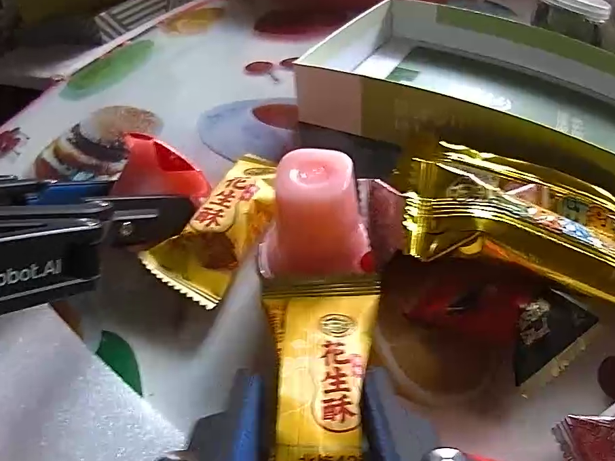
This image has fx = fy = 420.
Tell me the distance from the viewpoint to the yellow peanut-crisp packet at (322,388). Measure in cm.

About 11.1 centimeters.

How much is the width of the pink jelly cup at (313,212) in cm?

About 2.8 centimeters.

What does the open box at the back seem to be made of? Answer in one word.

Cardboard

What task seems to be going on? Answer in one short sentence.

Robot grippers seem to be picking up or sorting wrapped snacks on a table.

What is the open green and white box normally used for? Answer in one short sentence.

It is normally used for holding or storing things.

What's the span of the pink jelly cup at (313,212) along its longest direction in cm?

About 4.4 centimeters.

